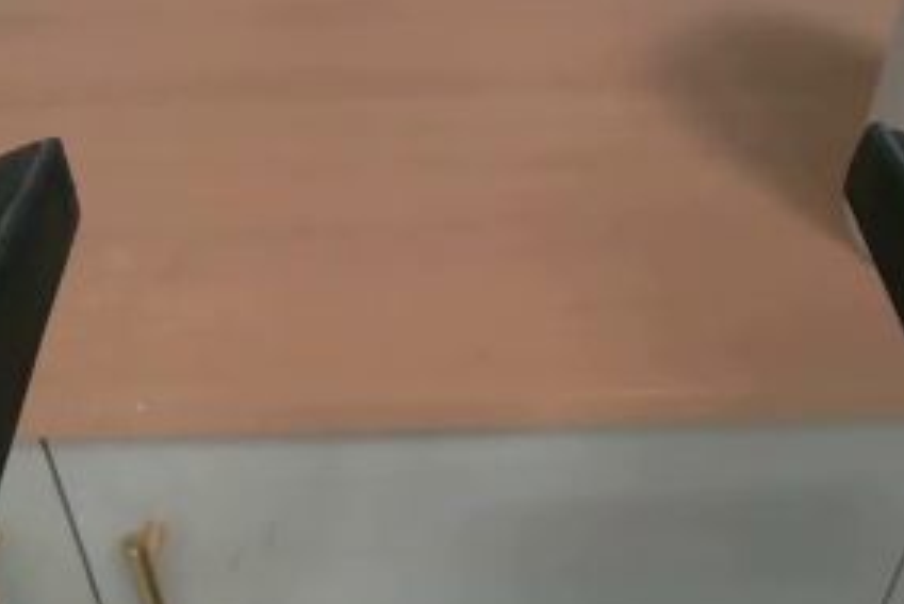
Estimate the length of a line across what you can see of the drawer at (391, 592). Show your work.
Physical size: about 39.8 cm
Edges: (104, 600), (890, 580)
Size in pixels = sqrt((890 - 104)^2 + (600 - 580)^2) = 786 px
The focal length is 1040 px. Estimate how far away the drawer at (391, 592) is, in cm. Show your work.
Depth = focal length * physical size / size in pixels = 1040 * 39.8 / 786 = 52.7 cm
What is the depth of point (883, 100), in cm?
47.4
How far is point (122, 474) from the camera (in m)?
0.443
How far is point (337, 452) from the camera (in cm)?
43.8
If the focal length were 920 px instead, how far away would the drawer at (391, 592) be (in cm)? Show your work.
Depth = focal length * physical size / size in pixels = 920 * 39.8 / 786 = 46.6 cm
